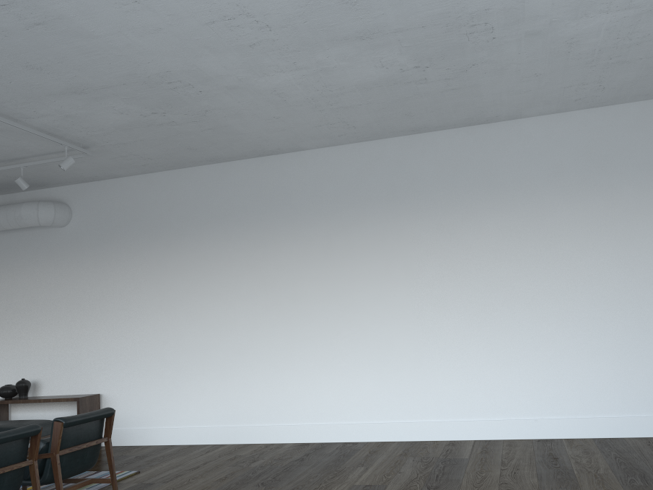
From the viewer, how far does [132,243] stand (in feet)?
25.5

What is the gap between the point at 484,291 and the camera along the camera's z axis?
653 cm

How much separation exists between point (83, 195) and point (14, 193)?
3.47ft

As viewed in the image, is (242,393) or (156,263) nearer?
(242,393)

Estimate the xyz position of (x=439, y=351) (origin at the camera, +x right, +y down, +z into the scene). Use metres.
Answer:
(1.17, 1.10, 6.60)

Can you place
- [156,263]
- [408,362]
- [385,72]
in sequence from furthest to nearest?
[156,263] > [408,362] > [385,72]

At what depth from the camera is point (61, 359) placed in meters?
7.88

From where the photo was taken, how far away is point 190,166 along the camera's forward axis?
761 centimetres

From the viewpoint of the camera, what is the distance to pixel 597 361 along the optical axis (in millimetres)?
6159

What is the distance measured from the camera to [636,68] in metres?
5.45

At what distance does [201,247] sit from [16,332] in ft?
9.08

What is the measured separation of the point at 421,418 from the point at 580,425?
5.05ft

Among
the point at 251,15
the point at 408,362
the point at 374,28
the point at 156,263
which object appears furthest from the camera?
the point at 156,263

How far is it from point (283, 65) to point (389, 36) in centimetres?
86

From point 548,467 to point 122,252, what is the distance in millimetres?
5324

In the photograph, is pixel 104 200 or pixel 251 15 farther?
pixel 104 200

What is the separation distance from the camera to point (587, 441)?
597 cm

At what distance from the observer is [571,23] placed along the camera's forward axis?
4520 millimetres

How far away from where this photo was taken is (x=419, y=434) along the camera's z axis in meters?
6.55

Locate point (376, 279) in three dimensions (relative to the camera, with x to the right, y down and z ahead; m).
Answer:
(0.53, 0.37, 6.87)

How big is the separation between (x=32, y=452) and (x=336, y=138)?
4.18 meters

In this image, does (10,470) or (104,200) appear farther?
(104,200)

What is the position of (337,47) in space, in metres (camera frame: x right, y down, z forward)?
(0.08, -1.43, 4.66)
